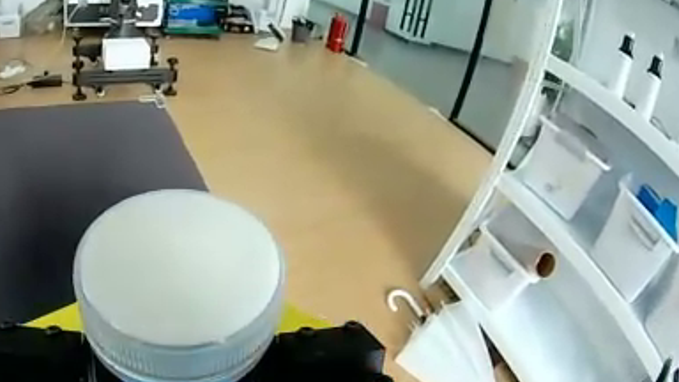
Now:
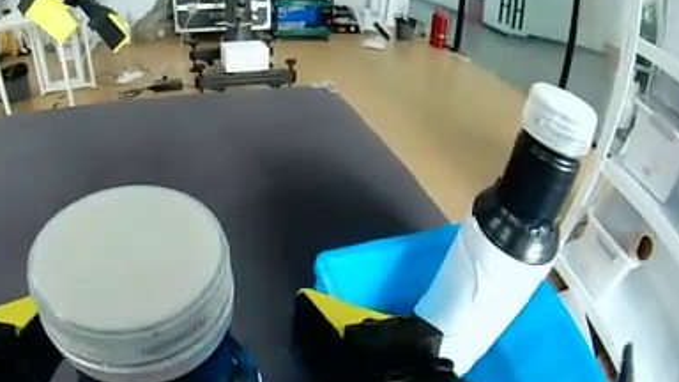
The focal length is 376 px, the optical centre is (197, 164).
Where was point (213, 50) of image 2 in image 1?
[95, 46]
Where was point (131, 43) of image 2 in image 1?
[20, 35]
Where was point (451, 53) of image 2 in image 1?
[348, 57]
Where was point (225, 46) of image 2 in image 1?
[106, 43]
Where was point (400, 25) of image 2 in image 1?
[297, 27]
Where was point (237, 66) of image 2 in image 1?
[117, 63]
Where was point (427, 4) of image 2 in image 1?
[327, 8]
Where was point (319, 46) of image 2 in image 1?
[209, 45]
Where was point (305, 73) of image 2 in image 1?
[188, 72]
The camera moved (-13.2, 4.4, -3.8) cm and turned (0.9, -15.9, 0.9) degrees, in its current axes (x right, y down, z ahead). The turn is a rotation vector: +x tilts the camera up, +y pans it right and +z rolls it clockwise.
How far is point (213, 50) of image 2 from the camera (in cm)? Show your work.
Match in image 1: (95, 46)
Lens distortion: too large to triangulate
Depth ~ 269.9 cm
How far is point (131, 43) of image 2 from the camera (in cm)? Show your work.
Match in image 1: (20, 35)
Lens distortion: too large to triangulate
Depth ~ 360.6 cm
